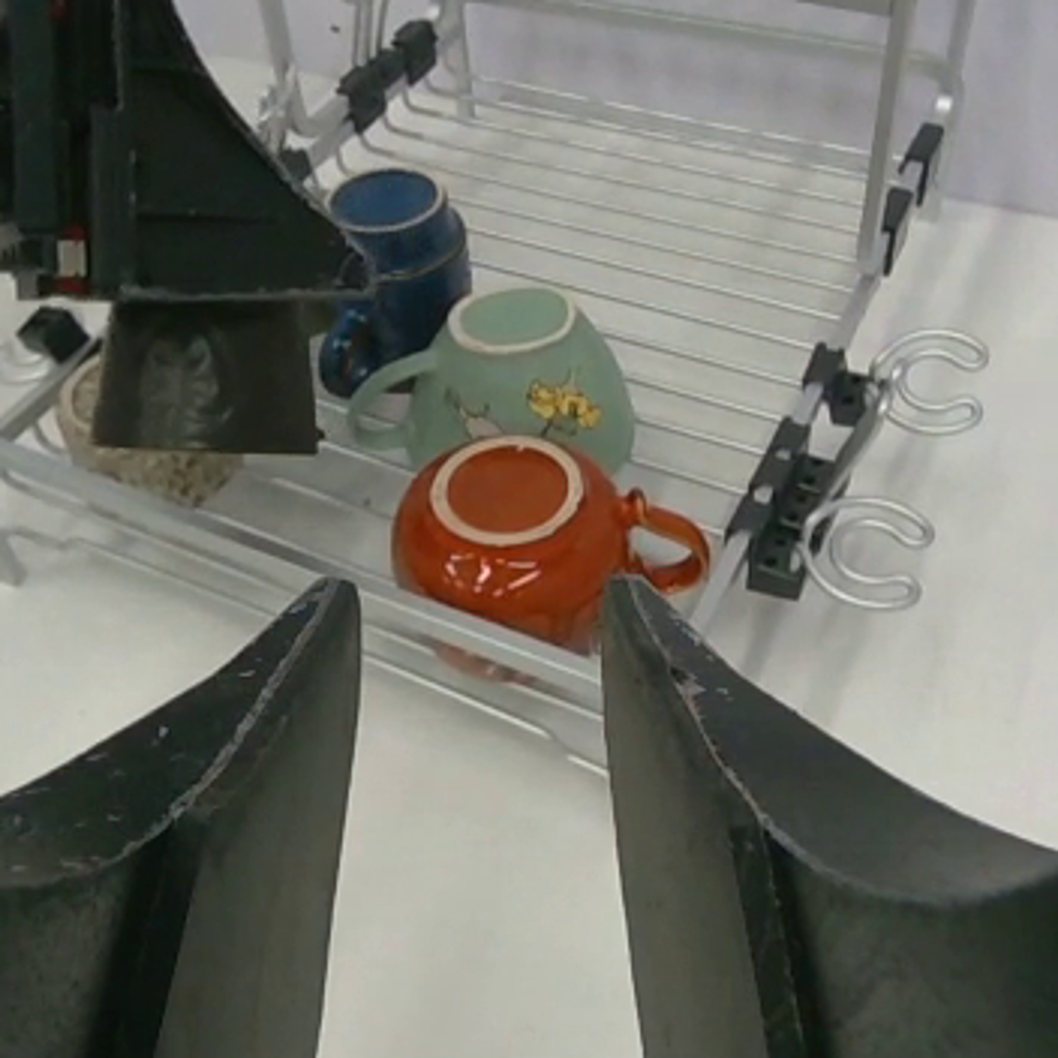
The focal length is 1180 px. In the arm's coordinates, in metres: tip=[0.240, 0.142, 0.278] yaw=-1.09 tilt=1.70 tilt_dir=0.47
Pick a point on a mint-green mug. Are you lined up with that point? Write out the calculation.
Mint-green mug: pixel (518, 362)
Going straight down, the gripper lands: below the image
Error right in the image: about 0.001 m
Error up in the image: about 0.246 m
Image right, in the arm's axes = (cos(yaw), sin(yaw)) = (cos(-1.09), sin(-1.09)) = (0.462, -0.887)
Image up, in the arm's axes = (-sin(yaw), cos(yaw)) = (0.887, 0.462)
Move = error right * image right + error up * image up = 0.001 * (0.462, -0.887) + 0.246 * (0.887, 0.462) = (0.219, 0.113) m
Goal = tip + move = (0.240, 0.142) + (0.219, 0.113) = (0.459, 0.255) m
Distance to move = sqrt(0.219^2 + 0.113^2) = 0.246 m
Lined up (within 0.02 m)? 0.246 >= 0.02, so no
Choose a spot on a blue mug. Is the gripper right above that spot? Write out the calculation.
Blue mug: pixel (392, 211)
Going straight down, the gripper lands: below the image
Error right in the image: about -0.048 m
Error up in the image: about 0.316 m
Image right, in the arm's axes = (cos(yaw), sin(yaw)) = (cos(-1.09), sin(-1.09)) = (0.462, -0.887)
Image up, in the arm's axes = (-sin(yaw), cos(yaw)) = (0.887, 0.462)
Move = error right * image right + error up * image up = -0.048 * (0.462, -0.887) + 0.316 * (0.887, 0.462) = (0.258, 0.189) m
Goal = tip + move = (0.240, 0.142) + (0.258, 0.189) = (0.498, 0.331) m
Distance to move = sqrt(0.258^2 + 0.189^2) = 0.320 m
Lined up (within 0.02 m)? 0.320 >= 0.02, so no
